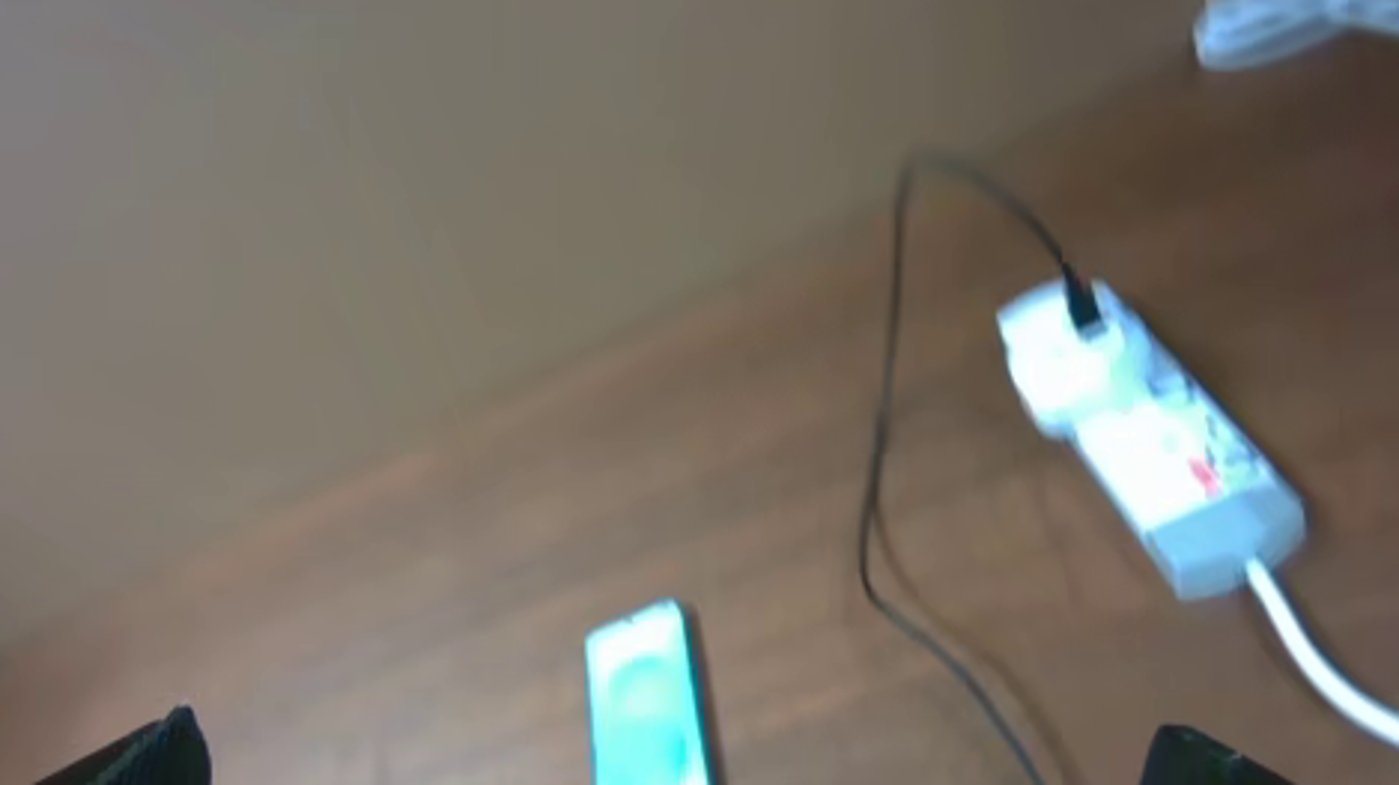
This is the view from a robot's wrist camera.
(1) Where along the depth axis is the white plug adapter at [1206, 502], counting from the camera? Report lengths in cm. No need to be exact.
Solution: That's 45 cm.
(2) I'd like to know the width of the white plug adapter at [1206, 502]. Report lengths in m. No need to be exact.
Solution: About 0.07 m across.
